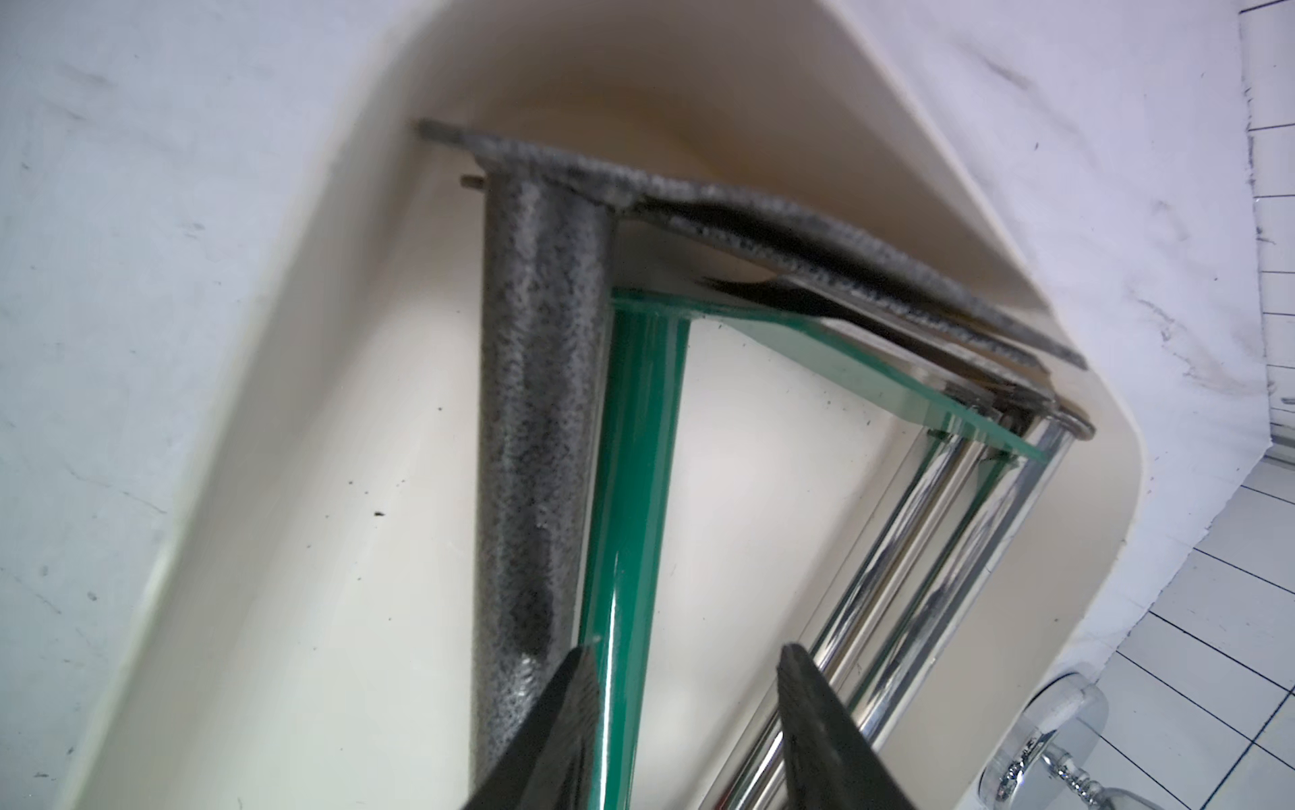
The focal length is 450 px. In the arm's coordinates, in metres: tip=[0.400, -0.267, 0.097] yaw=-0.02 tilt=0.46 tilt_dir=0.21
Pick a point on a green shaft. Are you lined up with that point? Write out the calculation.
Green shaft: pixel (622, 595)
Spot straight below the gripper: (613, 558)
Error right in the image ≈ 0.001 m
Error up in the image ≈ -0.011 m
Image right, in the arm's axes = (cos(yaw), sin(yaw)) = (cos(-0.02), sin(-0.02)) = (1.000, -0.020)
Image up, in the arm's axes = (-sin(yaw), cos(yaw)) = (0.020, 1.000)
Move = error right * image right + error up * image up = 0.001 * (1.000, -0.020) + (-0.011) * (0.020, 1.000) = (0.001, -0.011) m
Target = tip + move = (0.400, -0.267) + (0.001, -0.011) = (0.401, -0.278) m
Distance to move = sqrt(0.001^2 + (-0.011)^2) = 0.011 m
Lined up (within 0.02 m)? 0.011 < 0.02, so yes
